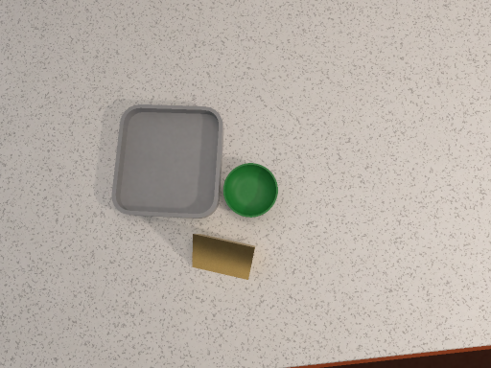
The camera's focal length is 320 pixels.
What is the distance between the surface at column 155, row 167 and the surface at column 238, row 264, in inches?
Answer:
About 8.6 inches.
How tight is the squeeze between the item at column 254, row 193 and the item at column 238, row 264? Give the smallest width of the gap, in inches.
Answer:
About 1.7 inches.
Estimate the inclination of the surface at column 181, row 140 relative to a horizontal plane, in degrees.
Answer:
About 0°.
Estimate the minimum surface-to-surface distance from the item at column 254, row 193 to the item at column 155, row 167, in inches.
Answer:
About 0.3 inches.
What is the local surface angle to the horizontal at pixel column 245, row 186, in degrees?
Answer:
About 0°.
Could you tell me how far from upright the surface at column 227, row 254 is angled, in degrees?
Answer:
About 43°.
